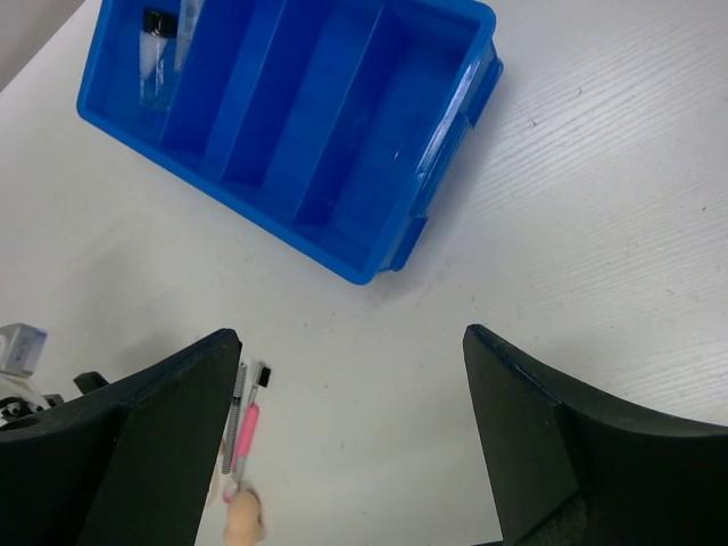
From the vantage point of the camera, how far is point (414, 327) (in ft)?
1.302

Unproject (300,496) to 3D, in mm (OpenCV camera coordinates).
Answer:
(-67, 227, 461)

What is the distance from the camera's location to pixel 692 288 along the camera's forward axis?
31.3 centimetres

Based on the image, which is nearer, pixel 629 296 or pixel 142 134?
pixel 629 296

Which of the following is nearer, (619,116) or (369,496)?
(619,116)

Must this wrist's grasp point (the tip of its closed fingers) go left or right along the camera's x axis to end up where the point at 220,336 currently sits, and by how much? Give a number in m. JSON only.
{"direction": "left", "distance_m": 0.038}

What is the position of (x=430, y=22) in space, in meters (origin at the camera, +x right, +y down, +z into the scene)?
(0.046, -0.181, 0.317)

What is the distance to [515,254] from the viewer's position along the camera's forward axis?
35.8 cm

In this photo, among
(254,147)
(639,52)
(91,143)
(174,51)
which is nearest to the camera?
(639,52)

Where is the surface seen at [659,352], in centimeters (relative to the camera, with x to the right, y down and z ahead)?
(21.3, 5.5, 32.4)

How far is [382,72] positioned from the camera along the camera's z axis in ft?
1.186

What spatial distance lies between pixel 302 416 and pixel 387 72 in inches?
13.02

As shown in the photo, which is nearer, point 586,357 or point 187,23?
point 586,357

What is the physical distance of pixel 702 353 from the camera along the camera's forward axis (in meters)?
0.314

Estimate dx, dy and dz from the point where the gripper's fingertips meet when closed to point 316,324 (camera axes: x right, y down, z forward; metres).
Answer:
(-0.043, 0.028, 0.287)

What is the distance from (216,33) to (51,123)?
0.306m

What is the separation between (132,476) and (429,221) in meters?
0.327

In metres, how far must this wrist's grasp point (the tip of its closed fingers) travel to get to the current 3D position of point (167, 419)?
0.066

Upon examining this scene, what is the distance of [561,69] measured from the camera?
1.093 feet

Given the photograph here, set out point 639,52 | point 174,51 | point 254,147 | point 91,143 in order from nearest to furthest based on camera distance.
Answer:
point 639,52, point 254,147, point 174,51, point 91,143

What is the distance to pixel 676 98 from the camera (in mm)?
307

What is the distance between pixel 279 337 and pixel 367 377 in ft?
0.333

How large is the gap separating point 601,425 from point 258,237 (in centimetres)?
41.8

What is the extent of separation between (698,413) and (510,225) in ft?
0.622

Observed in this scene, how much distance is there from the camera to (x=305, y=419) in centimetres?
45.1

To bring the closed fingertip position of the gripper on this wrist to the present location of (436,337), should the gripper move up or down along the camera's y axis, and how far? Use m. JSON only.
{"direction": "down", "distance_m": 0.034}

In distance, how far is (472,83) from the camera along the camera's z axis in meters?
0.289
